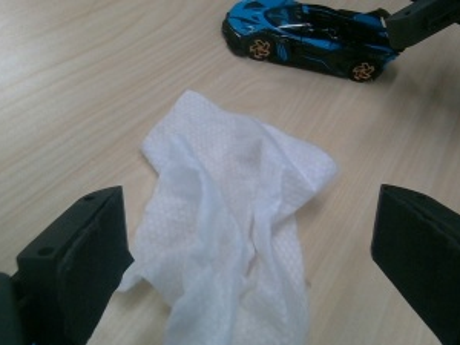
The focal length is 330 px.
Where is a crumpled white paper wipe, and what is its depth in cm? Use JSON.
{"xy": [238, 223], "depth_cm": 18.9}
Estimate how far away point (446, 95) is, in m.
0.301
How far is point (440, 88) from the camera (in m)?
0.307
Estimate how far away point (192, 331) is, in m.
0.142
